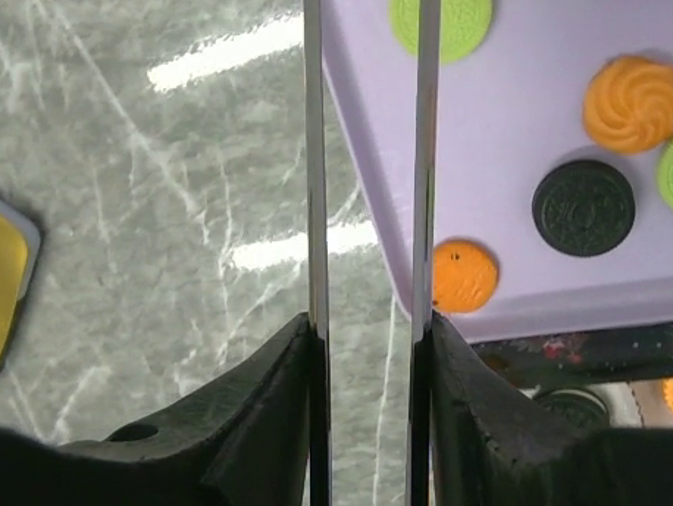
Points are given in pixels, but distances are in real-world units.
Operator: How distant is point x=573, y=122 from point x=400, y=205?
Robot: 9.3 cm
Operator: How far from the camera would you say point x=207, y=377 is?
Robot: 40.1 cm
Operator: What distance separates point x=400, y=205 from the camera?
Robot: 29.5 cm
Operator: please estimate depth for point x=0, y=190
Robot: 37.8 cm
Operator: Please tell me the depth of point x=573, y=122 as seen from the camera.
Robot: 25.1 cm
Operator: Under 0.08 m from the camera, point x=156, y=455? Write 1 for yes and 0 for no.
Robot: 1
